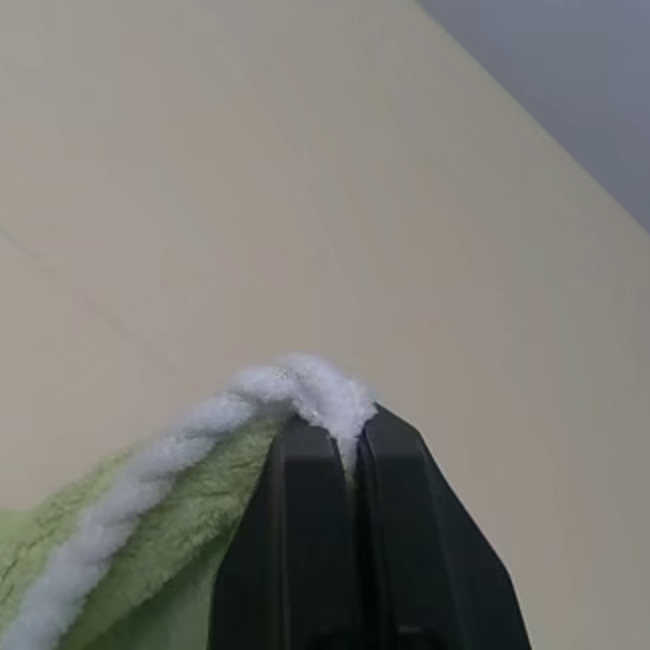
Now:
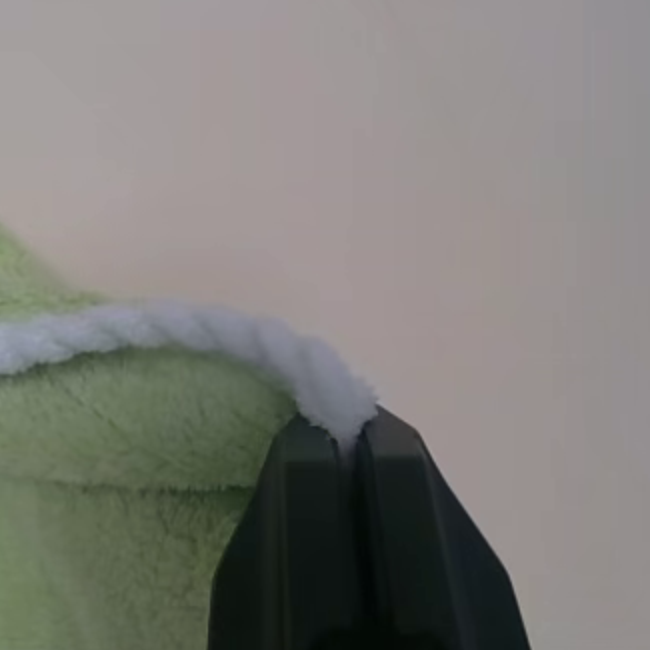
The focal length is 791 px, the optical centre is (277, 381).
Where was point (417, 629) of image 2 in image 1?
on the gripper
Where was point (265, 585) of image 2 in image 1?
on the gripper
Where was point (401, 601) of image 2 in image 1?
on the gripper
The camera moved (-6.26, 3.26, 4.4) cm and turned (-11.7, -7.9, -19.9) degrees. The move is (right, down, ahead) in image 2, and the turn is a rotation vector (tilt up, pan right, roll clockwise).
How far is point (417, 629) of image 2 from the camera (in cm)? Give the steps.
Same point in image 1: it moves with the camera, so can't triangulate
Depth: about 8.2 cm
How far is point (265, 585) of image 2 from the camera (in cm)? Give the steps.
Same point in image 1: it moves with the camera, so can't triangulate
Depth: about 8.9 cm
